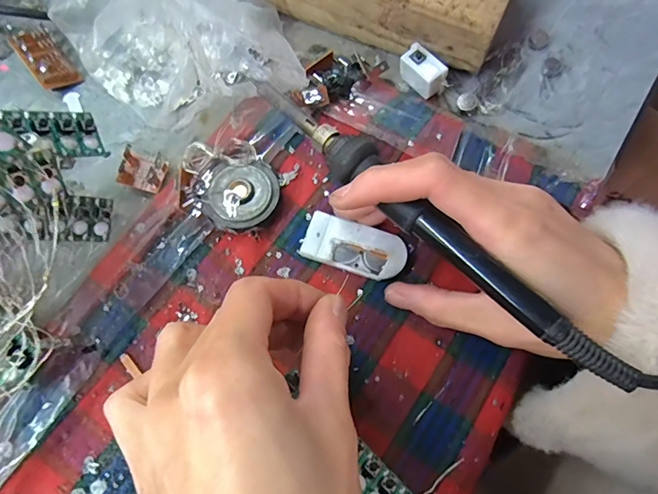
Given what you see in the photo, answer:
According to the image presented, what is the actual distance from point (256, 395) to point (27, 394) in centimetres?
15.2

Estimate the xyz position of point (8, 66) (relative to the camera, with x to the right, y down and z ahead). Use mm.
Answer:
(-188, -106, 272)

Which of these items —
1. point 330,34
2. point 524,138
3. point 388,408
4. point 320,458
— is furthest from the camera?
point 330,34

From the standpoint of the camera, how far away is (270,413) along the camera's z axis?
0.382ft

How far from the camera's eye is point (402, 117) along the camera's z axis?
0.25m

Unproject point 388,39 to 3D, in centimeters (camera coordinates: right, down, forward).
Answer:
(3.5, -12.1, 25.8)

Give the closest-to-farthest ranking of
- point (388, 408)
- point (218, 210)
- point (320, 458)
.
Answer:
point (320, 458) < point (388, 408) < point (218, 210)

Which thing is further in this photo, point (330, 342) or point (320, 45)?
point (320, 45)

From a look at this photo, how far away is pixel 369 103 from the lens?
0.25 meters

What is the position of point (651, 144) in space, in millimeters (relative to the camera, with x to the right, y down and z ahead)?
(442, -140, 591)

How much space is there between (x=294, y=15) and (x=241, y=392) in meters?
0.24

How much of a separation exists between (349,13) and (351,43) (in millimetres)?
20

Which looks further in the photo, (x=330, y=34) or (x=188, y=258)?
(x=330, y=34)

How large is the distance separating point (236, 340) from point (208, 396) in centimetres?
1.7

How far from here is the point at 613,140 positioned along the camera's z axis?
24.8 cm

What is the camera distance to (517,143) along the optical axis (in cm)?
24.6

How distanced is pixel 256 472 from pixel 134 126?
0.21 metres

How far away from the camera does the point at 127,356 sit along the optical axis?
0.21m

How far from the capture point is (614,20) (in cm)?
27.5

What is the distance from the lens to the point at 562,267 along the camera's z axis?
6.56 inches

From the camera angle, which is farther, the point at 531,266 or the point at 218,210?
the point at 218,210

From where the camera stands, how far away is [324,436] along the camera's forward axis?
0.417 ft

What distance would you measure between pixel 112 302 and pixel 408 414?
151mm
